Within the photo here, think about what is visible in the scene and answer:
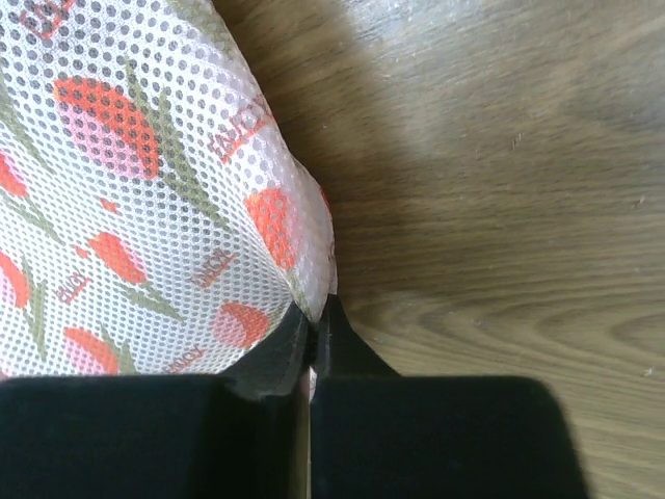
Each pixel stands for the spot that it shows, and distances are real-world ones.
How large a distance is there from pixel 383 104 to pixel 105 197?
9.7cm

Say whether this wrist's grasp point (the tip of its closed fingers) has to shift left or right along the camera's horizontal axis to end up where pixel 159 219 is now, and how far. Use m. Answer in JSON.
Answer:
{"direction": "left", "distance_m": 0.053}

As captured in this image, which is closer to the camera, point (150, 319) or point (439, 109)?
point (439, 109)

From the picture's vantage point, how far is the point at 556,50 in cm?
9.1

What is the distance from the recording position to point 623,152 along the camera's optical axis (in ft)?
0.312

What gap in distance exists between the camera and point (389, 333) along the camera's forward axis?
0.166m

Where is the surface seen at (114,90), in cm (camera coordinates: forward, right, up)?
(12.1, -6.6, 4.8)

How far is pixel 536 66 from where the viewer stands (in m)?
0.095

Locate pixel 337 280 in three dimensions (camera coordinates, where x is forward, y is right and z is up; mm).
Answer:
(155, 1, -11)

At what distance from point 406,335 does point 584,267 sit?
0.229ft

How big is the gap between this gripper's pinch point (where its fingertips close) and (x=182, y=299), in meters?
0.051

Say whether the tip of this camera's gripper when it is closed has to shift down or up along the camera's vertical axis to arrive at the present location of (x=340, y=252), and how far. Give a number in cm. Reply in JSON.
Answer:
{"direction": "up", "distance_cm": 1.9}

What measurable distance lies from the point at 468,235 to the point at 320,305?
5.0 centimetres

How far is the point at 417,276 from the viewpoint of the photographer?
0.144 metres

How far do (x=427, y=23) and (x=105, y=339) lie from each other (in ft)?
0.532

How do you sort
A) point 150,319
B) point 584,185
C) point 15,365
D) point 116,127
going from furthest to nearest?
1. point 15,365
2. point 150,319
3. point 116,127
4. point 584,185

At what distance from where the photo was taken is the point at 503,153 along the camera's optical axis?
0.108 metres

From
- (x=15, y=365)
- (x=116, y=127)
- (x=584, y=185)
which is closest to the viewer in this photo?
(x=584, y=185)

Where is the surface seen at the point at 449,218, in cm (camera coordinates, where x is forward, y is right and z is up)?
(12.6, 3.5, 1.0)

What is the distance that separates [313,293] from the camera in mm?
120

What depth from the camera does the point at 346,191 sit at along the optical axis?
140 mm

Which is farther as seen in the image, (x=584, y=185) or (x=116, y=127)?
(x=116, y=127)

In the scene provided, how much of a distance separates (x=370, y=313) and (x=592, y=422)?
8.6cm

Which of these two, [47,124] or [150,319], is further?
[150,319]

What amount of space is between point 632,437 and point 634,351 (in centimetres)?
3.8

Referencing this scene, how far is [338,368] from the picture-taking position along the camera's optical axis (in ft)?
0.267

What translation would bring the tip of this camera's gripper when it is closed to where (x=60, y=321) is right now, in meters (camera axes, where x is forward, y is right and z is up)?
(0.017, -0.107, -0.009)
